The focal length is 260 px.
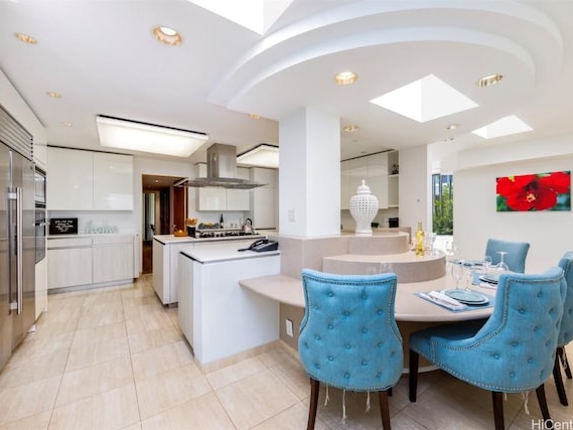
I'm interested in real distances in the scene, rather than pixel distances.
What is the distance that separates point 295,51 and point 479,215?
15.6 feet

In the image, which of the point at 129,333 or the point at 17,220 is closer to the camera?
the point at 17,220

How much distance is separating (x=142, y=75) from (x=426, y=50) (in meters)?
2.06

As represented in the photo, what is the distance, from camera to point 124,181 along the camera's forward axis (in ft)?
15.9

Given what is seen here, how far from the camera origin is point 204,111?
2857 mm

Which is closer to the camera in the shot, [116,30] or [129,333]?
[116,30]

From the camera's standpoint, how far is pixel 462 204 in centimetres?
497

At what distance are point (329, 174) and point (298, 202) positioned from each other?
0.42 meters

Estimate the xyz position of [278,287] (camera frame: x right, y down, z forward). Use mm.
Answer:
(-61, 579, 2090)

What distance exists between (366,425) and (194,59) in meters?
2.67

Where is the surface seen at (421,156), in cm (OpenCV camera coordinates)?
(197, -85, 375)

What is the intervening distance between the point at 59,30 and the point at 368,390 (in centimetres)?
270

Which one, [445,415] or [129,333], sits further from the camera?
[129,333]

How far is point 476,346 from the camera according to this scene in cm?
141

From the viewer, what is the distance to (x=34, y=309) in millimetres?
2839

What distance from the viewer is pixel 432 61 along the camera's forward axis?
1643 mm

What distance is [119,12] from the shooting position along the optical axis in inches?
56.7

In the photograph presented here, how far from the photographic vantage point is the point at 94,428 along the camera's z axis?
1596mm

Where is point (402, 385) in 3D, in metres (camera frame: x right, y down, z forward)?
(0.88, 1.29, 1.96)

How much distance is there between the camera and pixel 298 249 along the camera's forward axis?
7.65 feet

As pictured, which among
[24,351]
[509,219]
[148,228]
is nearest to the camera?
[24,351]

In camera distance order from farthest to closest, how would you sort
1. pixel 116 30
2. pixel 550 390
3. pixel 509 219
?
pixel 509 219, pixel 550 390, pixel 116 30

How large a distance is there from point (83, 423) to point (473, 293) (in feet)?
8.65
